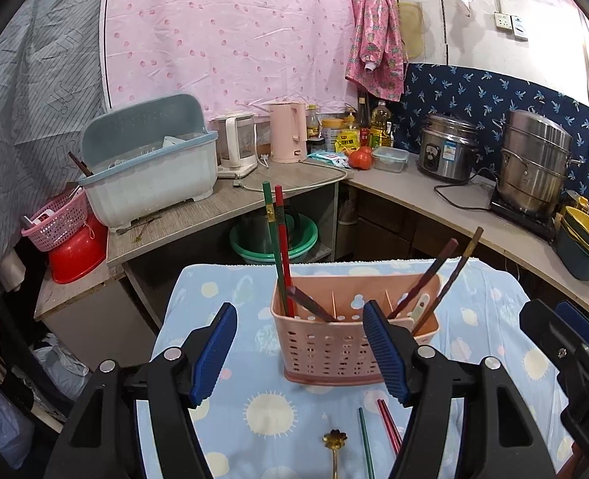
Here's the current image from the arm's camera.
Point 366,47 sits 847 mm from the camera.
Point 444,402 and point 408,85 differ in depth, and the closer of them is point 444,402.
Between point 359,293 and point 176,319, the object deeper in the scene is point 176,319.
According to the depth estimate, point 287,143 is 893 mm from the camera.
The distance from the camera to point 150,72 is 568 mm.
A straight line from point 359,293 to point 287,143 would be 764 mm long.
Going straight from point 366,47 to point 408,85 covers 307 mm.
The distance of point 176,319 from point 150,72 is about 782 mm.
